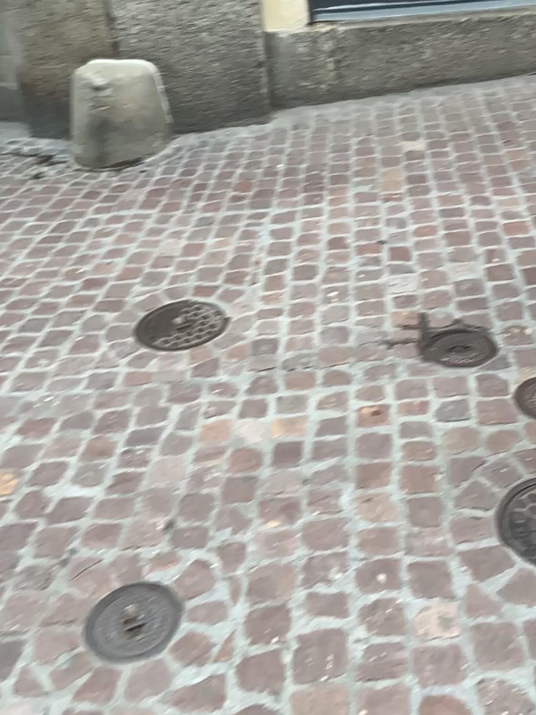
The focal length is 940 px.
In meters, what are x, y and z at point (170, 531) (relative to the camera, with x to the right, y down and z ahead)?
(-0.22, 0.40, 2.23)

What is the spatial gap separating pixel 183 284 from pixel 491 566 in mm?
1591

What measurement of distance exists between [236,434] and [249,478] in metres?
0.18

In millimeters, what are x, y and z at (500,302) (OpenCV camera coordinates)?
(705, -166, 2803)

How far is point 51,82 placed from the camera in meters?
4.51

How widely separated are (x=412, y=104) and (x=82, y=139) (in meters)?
1.52

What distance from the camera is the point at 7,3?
14.3 feet

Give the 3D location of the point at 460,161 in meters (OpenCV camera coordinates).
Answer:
(0.77, -0.78, 3.67)

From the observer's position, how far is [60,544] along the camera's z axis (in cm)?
225

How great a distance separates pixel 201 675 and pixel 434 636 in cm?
46

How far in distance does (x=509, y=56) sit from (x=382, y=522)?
115 inches

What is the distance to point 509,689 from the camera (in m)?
1.72

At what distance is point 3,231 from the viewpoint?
12.4 feet

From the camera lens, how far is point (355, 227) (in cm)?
334

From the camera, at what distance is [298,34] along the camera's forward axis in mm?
4244

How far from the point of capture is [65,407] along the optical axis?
8.92 feet

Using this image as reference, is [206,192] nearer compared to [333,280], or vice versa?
[333,280]

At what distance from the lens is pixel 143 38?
4.17 meters

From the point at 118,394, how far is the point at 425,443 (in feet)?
3.01
